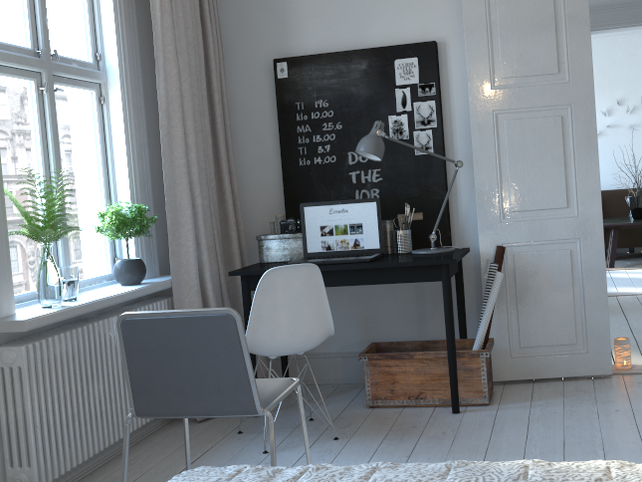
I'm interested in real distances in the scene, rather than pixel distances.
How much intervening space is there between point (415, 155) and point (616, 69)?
7328mm

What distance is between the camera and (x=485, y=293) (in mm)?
4607

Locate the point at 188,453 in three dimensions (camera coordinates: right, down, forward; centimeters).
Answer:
(-50, 81, 339)

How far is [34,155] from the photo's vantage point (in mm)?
3913

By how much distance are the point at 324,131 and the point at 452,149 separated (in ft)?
2.41

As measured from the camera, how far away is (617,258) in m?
9.83

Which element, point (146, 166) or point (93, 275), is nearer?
point (93, 275)

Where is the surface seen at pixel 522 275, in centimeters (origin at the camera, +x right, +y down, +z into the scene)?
(109, 19, 473)

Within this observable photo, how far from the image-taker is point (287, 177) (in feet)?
16.8

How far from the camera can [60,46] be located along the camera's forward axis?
4166mm

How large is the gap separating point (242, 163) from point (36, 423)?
2.29 m

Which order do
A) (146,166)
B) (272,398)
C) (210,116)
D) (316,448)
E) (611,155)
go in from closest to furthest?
1. (272,398)
2. (316,448)
3. (146,166)
4. (210,116)
5. (611,155)

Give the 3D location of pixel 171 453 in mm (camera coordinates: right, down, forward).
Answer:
(-674, 962, 4048)

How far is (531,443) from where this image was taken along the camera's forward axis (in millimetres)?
3706

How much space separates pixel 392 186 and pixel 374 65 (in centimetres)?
69

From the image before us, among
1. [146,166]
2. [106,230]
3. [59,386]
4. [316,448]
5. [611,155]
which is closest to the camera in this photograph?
[59,386]

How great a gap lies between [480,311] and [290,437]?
4.67 ft

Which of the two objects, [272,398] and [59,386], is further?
[59,386]

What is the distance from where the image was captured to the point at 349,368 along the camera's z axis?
5.16 metres

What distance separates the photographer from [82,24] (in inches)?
172

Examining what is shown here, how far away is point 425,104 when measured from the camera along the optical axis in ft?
16.0

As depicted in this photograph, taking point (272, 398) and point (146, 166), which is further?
point (146, 166)

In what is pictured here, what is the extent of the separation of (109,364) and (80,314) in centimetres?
38
